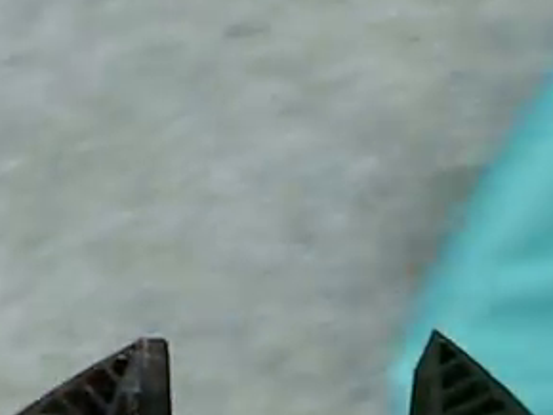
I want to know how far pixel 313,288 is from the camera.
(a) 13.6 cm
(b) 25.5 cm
(b)
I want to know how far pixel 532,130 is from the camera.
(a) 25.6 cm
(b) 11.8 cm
(a)
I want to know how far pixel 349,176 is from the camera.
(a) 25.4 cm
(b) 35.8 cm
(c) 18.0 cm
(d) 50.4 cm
(a)
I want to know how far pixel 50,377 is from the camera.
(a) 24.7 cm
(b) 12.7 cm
(a)
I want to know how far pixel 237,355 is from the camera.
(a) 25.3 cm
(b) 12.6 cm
(a)
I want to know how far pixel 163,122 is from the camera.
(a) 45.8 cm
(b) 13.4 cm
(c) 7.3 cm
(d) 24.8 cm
(d)
